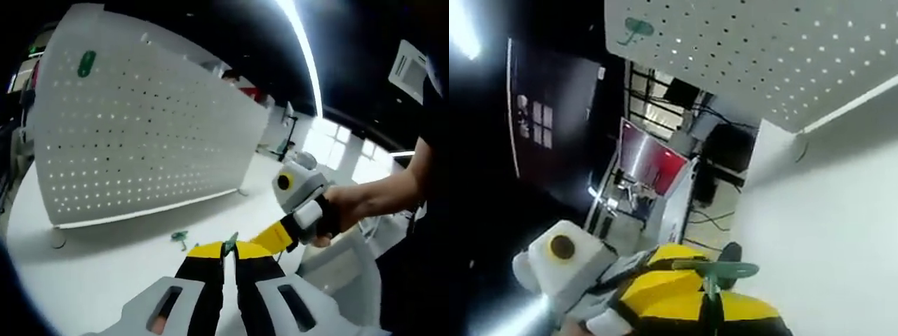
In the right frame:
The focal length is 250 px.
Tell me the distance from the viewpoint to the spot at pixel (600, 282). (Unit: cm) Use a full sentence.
The camera is separated from the spot at pixel (600, 282) by 19.7 centimeters.
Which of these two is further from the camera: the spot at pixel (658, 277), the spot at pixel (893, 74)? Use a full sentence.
Looking at the spot at pixel (658, 277) and the spot at pixel (893, 74), the one further back is the spot at pixel (893, 74).
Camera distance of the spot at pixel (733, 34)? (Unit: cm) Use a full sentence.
The spot at pixel (733, 34) has a depth from the camera of 26.4 centimeters.
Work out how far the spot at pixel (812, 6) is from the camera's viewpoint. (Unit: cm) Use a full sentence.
Seen from the camera, the spot at pixel (812, 6) lies at a depth of 17.9 centimeters.
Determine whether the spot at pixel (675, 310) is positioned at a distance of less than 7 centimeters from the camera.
no
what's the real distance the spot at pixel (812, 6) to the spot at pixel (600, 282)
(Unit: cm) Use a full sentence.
The distance of the spot at pixel (812, 6) from the spot at pixel (600, 282) is about 33.0 centimeters.
